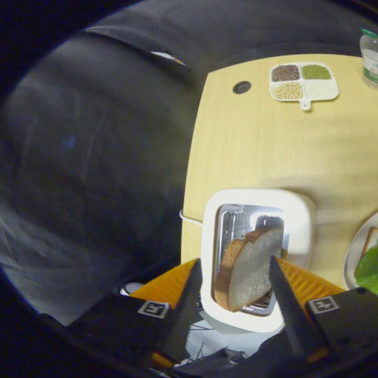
From the camera's point of view, which is nearer: pixel <147, 128> or the white toaster near <300, 210>? The white toaster near <300, 210> is nearer.
Checking: how far is the white toaster near <300, 210> from the wooden table near <316, 152>, in inches? A rough figure will do. I get 8 inches.
Looking at this photo, what's the depth of the wooden table near <316, 152>, in inches? A rough figure will do. It's roughly 10 inches from the lens.
